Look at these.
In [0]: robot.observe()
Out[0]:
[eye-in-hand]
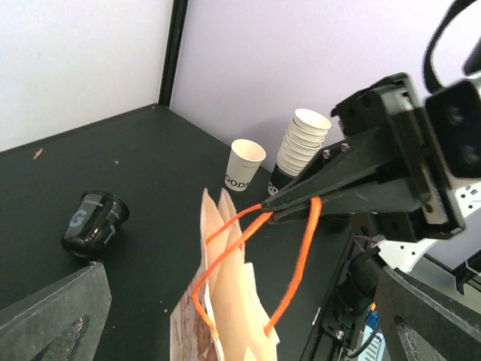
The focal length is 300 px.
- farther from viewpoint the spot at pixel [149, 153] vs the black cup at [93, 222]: the spot at pixel [149, 153]
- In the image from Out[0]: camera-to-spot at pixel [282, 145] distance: 72.3cm
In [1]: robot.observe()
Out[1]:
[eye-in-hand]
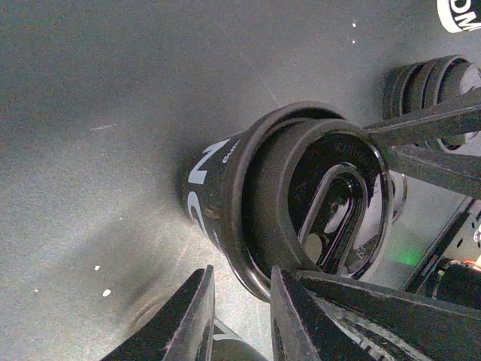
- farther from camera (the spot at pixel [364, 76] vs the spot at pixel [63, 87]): the spot at pixel [364, 76]
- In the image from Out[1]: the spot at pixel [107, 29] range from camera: 16.6cm
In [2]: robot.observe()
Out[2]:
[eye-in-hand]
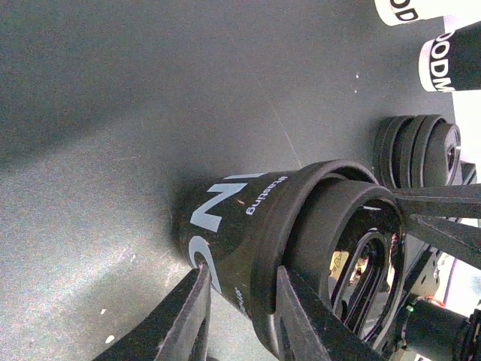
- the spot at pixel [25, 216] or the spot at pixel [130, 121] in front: the spot at pixel [25, 216]
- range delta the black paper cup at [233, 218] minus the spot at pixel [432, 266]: -29.3cm
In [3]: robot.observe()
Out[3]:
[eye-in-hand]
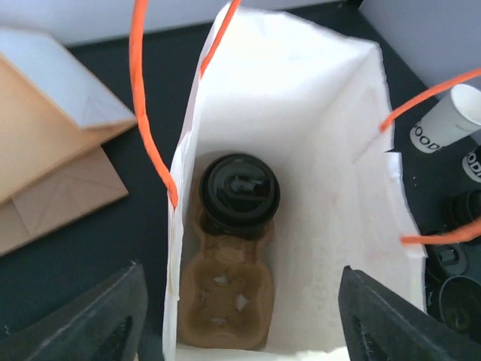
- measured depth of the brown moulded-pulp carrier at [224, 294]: 36.6cm
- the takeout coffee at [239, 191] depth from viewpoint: 31.3cm
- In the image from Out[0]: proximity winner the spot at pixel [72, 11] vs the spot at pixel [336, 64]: the spot at pixel [72, 11]
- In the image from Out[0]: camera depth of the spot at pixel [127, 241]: 55.4cm
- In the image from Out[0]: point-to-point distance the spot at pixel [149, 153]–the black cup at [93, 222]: 31.7cm
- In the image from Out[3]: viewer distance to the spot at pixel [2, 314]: 31.0cm
